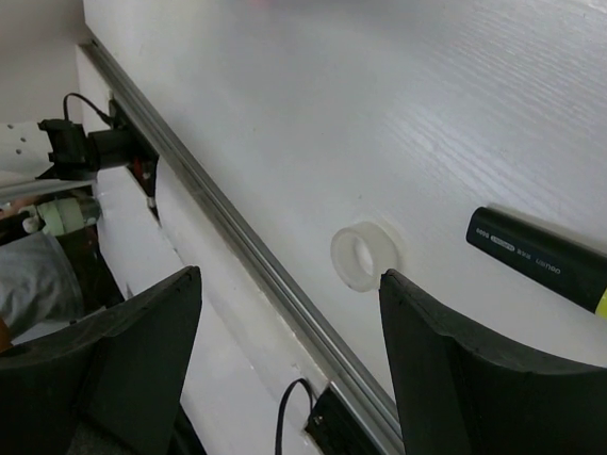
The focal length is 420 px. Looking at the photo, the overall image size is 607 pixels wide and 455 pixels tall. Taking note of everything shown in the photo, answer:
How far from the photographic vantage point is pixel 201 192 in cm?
54.4

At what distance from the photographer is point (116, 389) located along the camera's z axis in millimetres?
84

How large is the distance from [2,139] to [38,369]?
0.584 metres

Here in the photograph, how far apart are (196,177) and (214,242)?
0.089m

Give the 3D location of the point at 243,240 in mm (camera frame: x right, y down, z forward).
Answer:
(-70, 15, 489)

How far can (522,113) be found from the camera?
20.8cm

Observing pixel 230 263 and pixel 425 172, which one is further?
pixel 230 263

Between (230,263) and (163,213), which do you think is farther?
(163,213)

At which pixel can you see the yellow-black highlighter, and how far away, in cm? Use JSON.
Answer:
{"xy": [552, 270], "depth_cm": 20.4}

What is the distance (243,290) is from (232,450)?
15.77 inches

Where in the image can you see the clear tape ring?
[365, 256]

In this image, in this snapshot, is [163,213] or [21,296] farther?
[21,296]

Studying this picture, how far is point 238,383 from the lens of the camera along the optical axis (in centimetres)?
62.7

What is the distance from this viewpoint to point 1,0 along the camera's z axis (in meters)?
0.696

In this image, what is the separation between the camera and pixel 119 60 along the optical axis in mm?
663

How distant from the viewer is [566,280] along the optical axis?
19.9 cm

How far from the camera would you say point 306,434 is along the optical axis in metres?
0.484

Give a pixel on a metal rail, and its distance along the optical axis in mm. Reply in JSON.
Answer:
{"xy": [244, 247], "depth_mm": 492}

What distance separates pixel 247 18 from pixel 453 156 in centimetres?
23.2

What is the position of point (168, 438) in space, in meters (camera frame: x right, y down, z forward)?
(-0.037, 0.058, 0.115)
